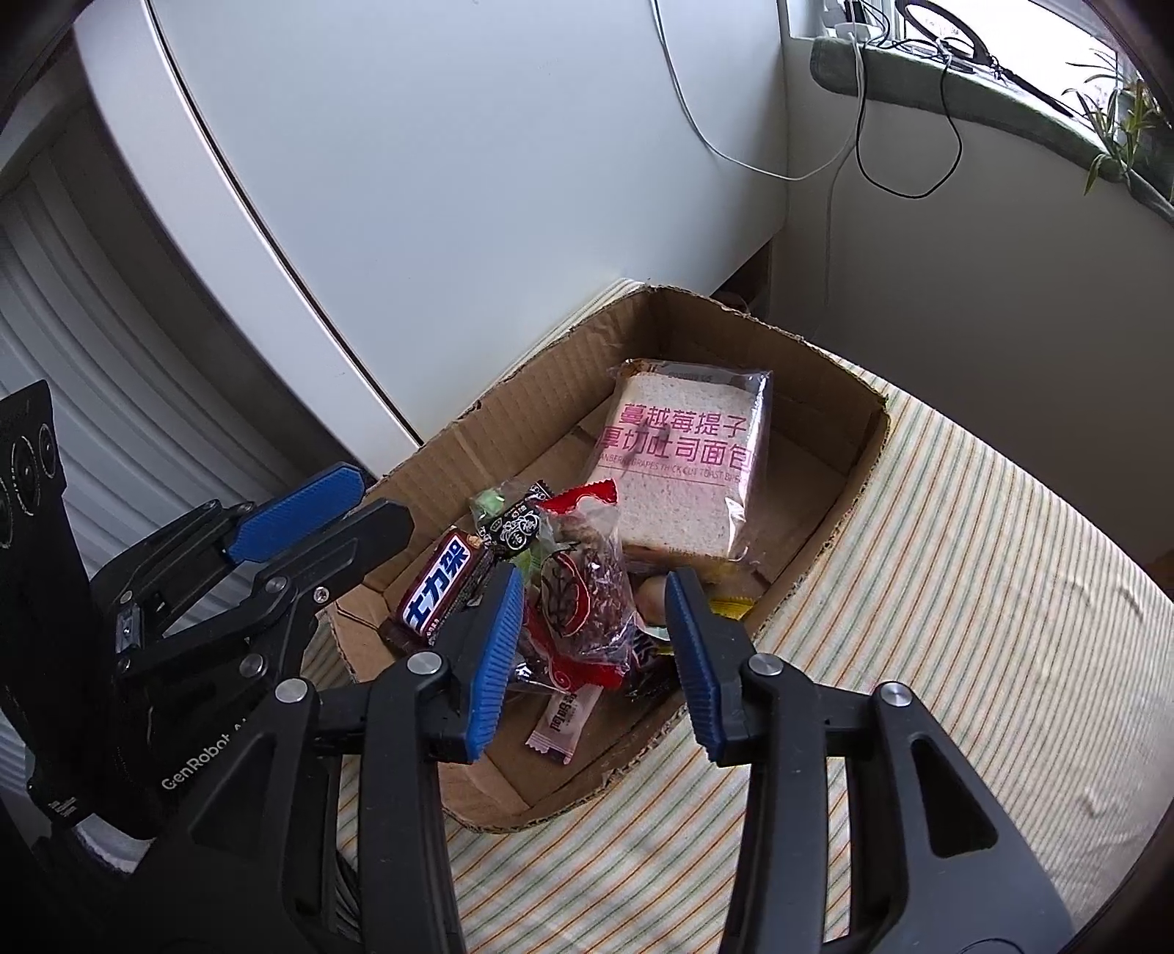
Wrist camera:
Q1. Between the red-topped dark snack bag at pixel column 585, row 591 and the cardboard box at pixel column 536, row 425, what's closest to the camera? Format: JSON
A1. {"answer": "red-topped dark snack bag"}

Q2. How long does the red-topped dark snack bag at pixel column 585, row 591 measure from end to end? Measure in millimetres. Format: JSON
A2. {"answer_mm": 69}

Q3. Grasp planning: width of the red-topped dark snack bag at pixel column 585, row 591? Measure in millimetres. Format: JSON
A3. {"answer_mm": 37}

